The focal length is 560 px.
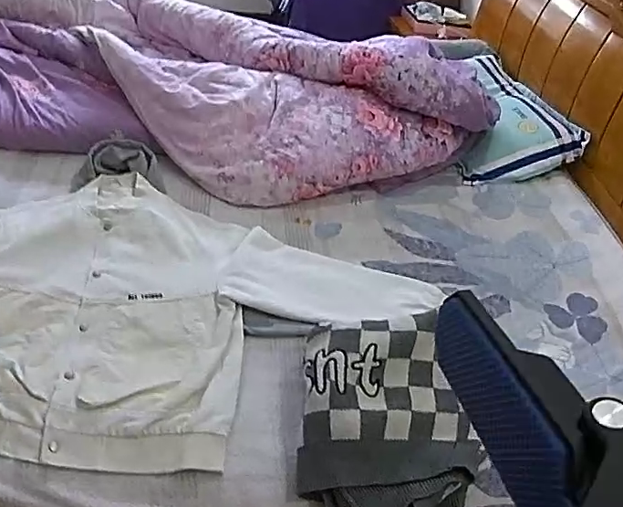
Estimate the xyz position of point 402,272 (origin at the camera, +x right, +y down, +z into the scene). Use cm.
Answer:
(16.8, 3.8, 104.2)

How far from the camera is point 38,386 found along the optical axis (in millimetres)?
729

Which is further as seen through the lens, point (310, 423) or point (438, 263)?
point (438, 263)

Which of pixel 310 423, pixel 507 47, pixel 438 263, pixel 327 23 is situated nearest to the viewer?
pixel 310 423

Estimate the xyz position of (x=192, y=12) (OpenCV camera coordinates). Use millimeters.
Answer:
(-327, -675, 1474)

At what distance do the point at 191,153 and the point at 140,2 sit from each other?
0.688m

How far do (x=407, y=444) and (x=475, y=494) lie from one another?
12.5cm

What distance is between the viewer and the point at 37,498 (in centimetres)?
63.1

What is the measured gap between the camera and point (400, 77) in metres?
1.177

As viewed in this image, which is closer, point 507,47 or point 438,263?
point 438,263

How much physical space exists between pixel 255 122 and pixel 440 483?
0.808 meters

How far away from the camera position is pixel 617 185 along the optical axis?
1133mm

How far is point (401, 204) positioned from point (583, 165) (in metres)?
0.483

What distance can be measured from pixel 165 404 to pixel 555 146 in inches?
39.95

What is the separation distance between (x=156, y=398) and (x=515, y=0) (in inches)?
59.28

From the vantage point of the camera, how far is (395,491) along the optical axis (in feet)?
2.215

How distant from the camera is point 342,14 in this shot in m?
2.087

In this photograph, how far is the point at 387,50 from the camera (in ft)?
3.946

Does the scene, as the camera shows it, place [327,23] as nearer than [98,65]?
No

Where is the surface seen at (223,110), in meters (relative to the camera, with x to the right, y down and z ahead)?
(-0.187, -0.302, 1.177)

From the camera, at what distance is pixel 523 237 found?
3.725 feet

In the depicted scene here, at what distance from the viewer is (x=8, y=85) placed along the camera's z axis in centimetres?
120.2

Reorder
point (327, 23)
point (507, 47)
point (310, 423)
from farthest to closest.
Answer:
point (327, 23) → point (507, 47) → point (310, 423)
